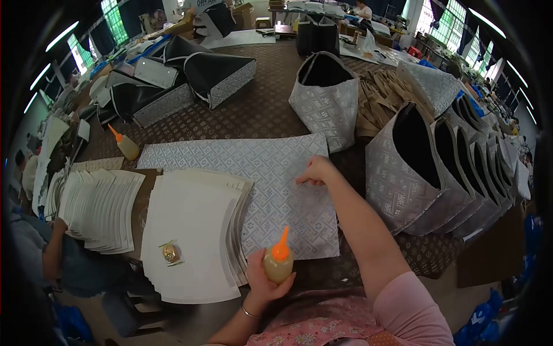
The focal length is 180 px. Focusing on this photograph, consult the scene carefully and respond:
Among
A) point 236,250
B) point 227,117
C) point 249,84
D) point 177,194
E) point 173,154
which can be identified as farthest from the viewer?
point 249,84

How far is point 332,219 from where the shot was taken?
0.43 meters

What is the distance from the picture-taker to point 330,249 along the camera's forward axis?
38.1cm

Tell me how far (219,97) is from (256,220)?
1.599ft

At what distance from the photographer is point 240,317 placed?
11.81 inches

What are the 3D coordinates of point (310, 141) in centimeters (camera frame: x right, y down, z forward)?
(9.8, -10.5, 52.9)

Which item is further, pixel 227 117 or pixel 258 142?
pixel 227 117

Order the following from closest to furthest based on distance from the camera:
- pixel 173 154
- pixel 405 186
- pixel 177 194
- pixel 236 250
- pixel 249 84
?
pixel 405 186 < pixel 236 250 < pixel 177 194 < pixel 173 154 < pixel 249 84

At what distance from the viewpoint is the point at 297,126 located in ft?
1.95

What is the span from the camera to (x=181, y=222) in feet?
1.27

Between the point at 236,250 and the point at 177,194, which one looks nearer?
the point at 236,250

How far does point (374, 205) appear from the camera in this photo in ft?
1.23

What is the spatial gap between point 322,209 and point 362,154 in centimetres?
22.7

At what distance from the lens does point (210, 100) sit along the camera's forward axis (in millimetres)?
575

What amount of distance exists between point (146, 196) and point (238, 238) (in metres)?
0.34

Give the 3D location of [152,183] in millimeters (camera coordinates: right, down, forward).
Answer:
(-412, 25, 470)

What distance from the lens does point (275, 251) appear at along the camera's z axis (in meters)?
0.29

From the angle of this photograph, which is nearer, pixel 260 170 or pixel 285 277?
pixel 285 277

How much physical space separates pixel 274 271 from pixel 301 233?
0.484 ft

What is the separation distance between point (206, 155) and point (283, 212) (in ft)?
0.99

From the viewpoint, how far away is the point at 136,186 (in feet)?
1.52

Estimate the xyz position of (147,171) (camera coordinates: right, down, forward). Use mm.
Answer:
(-451, -17, 490)

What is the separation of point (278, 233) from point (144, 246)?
0.39 meters
